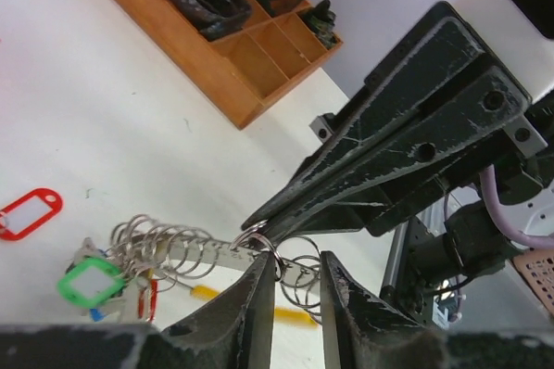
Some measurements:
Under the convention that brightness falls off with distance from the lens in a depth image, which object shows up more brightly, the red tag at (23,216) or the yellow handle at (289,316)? The red tag
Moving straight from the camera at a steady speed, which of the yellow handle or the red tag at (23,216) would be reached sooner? The red tag
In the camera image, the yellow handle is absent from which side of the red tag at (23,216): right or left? Left
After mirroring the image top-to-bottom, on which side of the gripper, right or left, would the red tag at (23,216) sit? Left
